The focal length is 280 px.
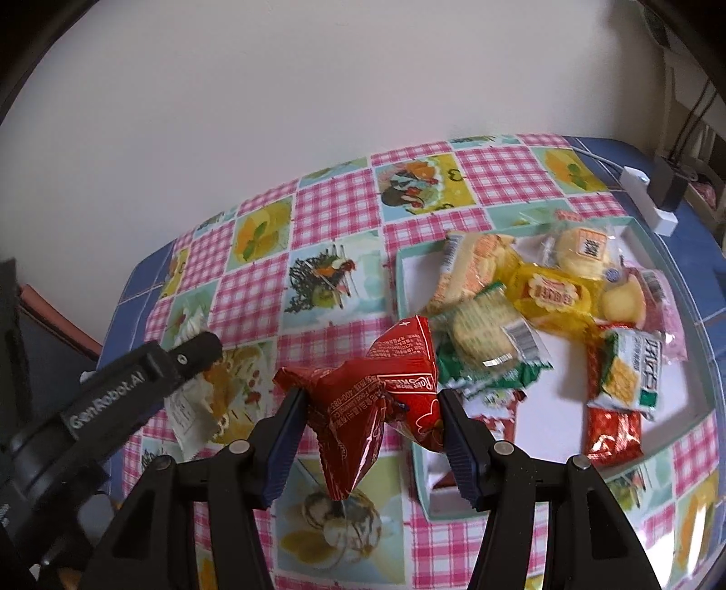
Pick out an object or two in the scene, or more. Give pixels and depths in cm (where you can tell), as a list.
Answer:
- crumpled red snack bag (386, 395): 9.6 cm
- pale green tray (688, 333)
- white power strip (649, 195)

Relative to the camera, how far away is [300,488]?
0.672ft

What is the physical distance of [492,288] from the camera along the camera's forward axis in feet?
0.63

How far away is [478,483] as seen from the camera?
6.5cm

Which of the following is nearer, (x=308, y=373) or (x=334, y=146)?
(x=308, y=373)

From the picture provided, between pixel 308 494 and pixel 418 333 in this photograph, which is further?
pixel 308 494

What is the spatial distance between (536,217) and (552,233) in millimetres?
71

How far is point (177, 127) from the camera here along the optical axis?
31.1 centimetres

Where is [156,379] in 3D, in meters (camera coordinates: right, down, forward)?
(-0.076, 0.022, 0.078)

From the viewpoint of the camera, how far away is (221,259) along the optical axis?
0.40m

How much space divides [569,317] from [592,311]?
1.07 inches

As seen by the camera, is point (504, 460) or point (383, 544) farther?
point (383, 544)

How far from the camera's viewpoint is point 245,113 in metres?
0.32

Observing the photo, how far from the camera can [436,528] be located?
0.16m

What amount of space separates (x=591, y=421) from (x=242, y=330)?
0.37 m

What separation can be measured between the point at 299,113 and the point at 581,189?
42.5cm

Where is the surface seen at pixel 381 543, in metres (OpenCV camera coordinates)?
(0.011, 0.173, 0.164)

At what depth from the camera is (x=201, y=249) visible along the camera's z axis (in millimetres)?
440
